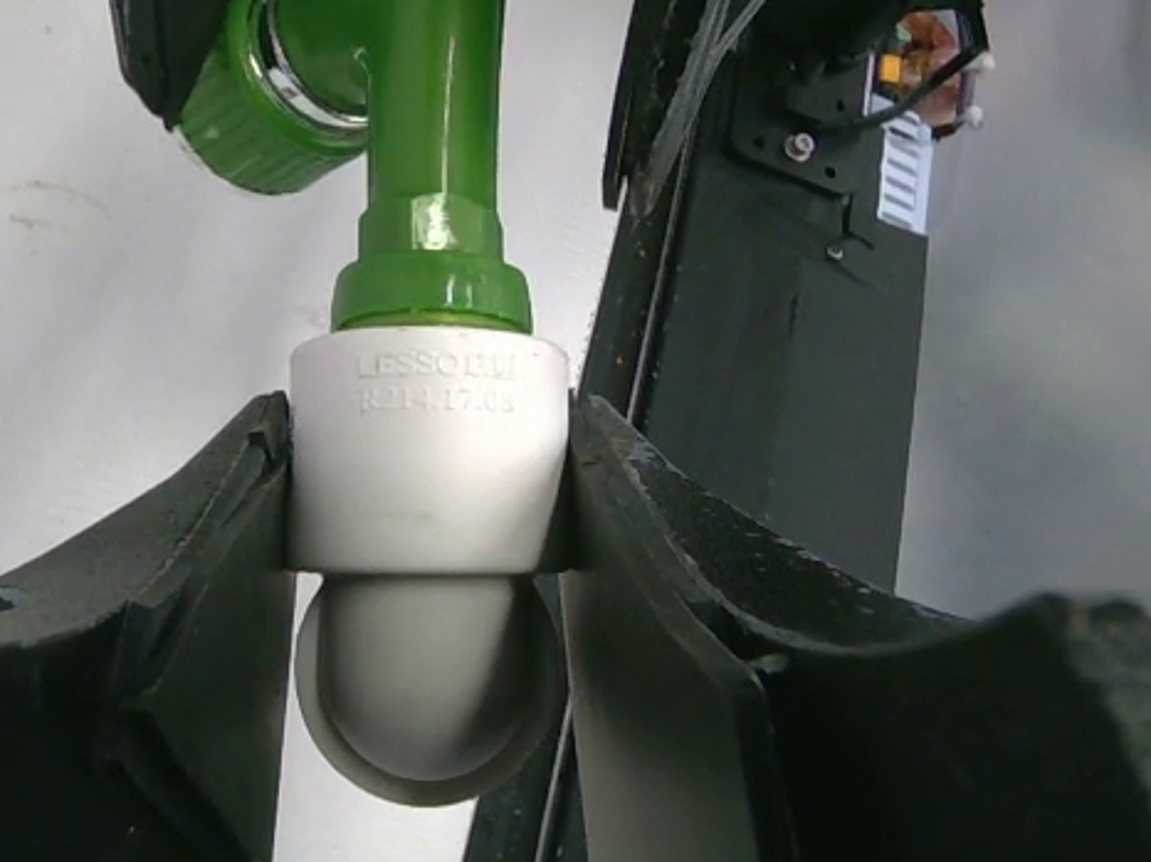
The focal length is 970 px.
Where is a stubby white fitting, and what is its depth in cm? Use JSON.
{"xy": [426, 428], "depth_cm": 11.4}
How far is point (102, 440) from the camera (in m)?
0.356
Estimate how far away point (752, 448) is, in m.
0.426
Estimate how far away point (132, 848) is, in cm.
7.3
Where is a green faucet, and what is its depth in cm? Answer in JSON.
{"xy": [359, 50], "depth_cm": 14.6}
